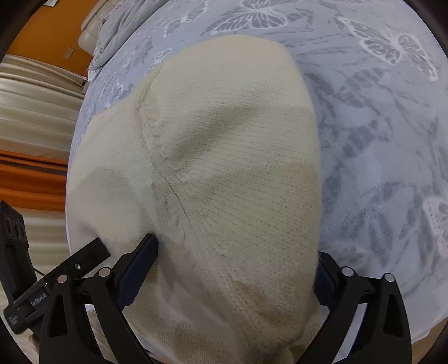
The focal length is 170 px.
Q: Report the depth value at the spot at (121, 132). Round it.
A: 0.11 m.
Q: For the log: distance between the spot at (189, 261) and the spot at (184, 82)? Round it.
A: 0.11 m.
Q: I want to know how far the spot at (121, 132) is from the spot at (220, 262). Round it.
A: 0.12 m.
Q: Tell me how far into the scene the spot at (340, 247) sits, measured from the camera. Round it.
A: 0.08 m.
Q: How far from the camera would you say the spot at (364, 187) is? Round it.
A: 0.08 m.
Q: Under 0.12 m from the camera, the spot at (184, 82)? Return a boolean.
A: True
Q: Camera-to-spot at (189, 261) range? Round it.
A: 0.09 m.
